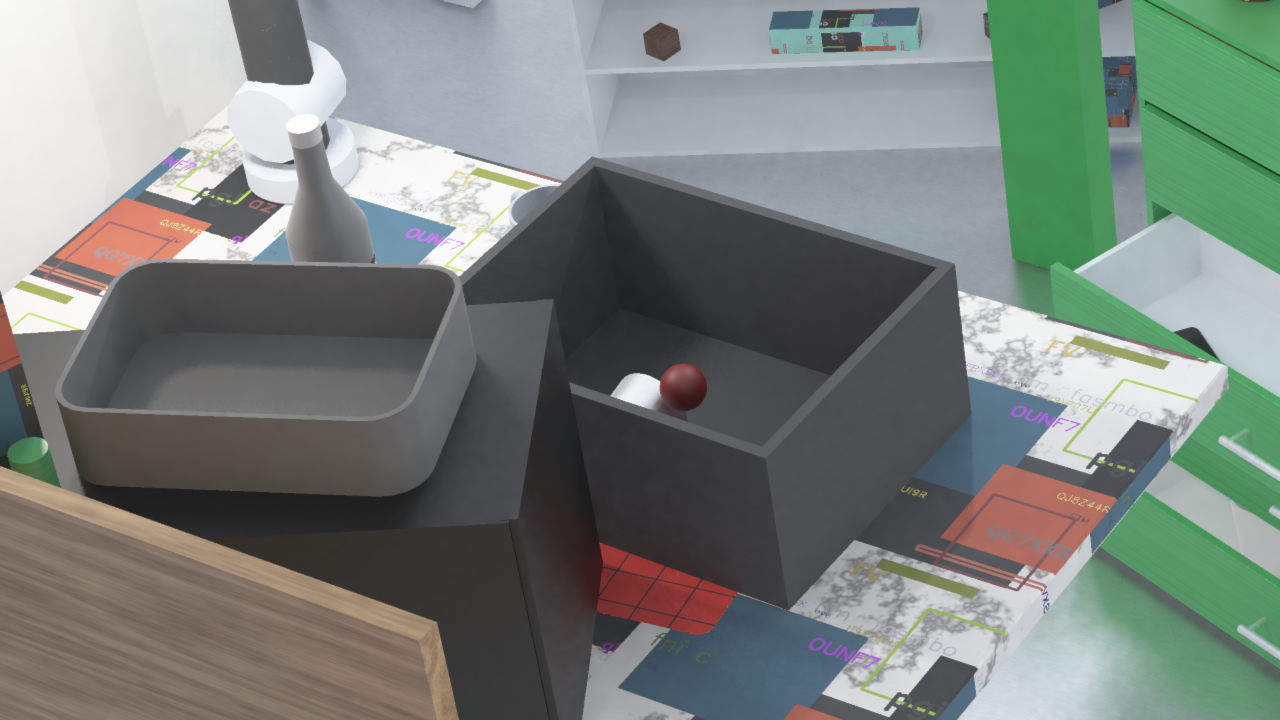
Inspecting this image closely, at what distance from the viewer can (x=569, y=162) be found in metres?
5.665

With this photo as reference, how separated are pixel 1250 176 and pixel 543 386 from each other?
1455 mm

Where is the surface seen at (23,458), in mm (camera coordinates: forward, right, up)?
(3132, -490, -78)

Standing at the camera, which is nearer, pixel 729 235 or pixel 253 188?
pixel 729 235

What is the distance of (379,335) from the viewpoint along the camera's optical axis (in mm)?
3290

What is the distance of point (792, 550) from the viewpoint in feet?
11.064

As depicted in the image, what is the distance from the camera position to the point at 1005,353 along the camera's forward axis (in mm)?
3640

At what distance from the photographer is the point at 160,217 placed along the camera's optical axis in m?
4.010

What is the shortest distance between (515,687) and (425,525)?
17.9 centimetres

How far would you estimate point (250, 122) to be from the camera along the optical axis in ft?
12.976

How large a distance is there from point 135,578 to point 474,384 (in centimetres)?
56.3

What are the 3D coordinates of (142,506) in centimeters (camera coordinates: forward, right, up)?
(316.0, -39.9, -11.7)

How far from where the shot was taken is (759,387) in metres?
3.644

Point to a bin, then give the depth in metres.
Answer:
[268, 376], 3.270 metres

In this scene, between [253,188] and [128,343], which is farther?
[253,188]

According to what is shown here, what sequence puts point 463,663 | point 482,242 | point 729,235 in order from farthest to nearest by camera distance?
point 482,242 → point 729,235 → point 463,663

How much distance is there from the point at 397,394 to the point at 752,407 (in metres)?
0.498

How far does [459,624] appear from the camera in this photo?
3149 millimetres
